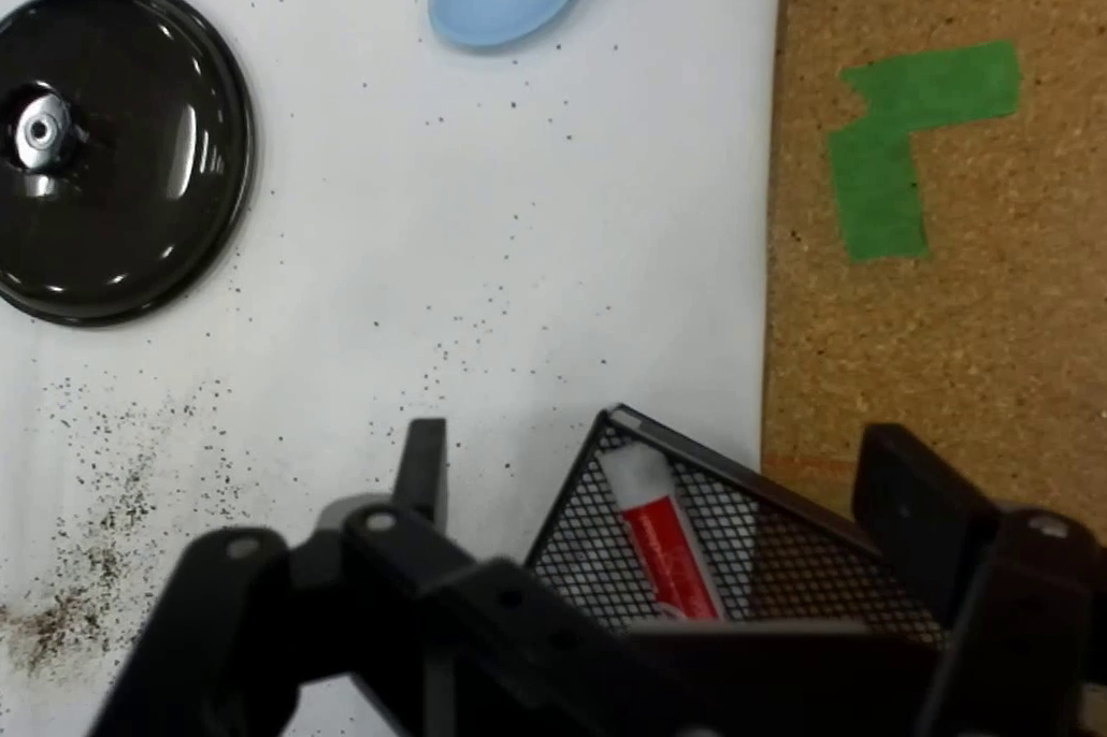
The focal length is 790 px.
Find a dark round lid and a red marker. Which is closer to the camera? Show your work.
Dark round lid: pixel (96, 153), depth ≈ 26.9 cm
Red marker: pixel (672, 554), depth ≈ 21.6 cm
Depths: 21.6 < 26.9
Closer: red marker
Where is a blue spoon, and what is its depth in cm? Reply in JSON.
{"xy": [501, 2], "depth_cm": 25.0}
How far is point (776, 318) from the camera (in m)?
0.240
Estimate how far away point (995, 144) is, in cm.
22.9
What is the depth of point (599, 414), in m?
0.231
